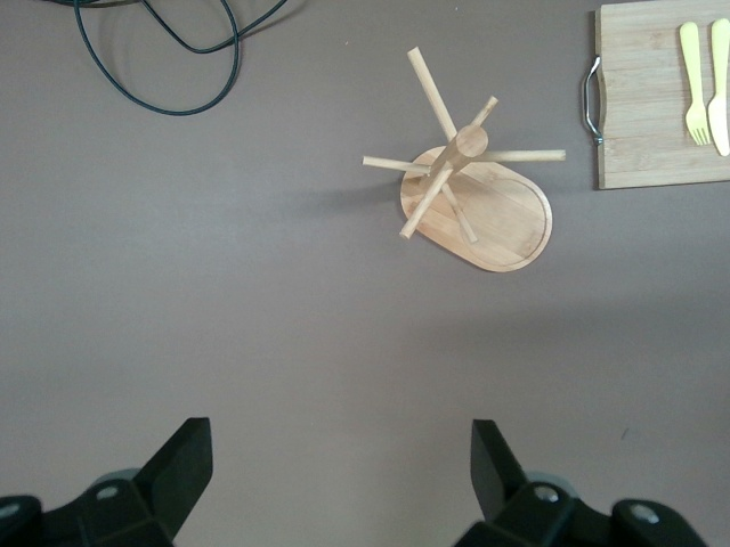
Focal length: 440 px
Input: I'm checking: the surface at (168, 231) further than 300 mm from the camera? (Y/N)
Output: Y
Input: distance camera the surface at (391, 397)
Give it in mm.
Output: 651 mm
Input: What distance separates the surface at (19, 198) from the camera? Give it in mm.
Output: 633 mm
